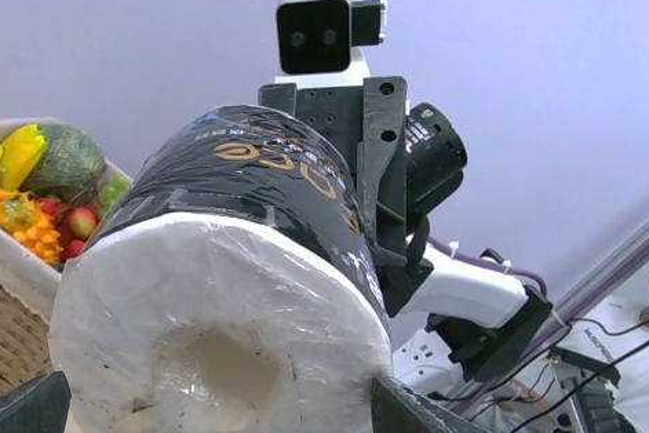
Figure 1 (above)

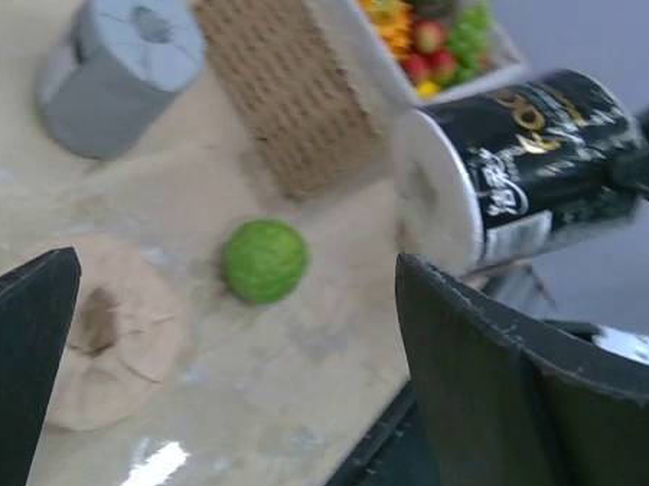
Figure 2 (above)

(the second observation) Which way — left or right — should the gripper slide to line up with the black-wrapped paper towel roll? Right.
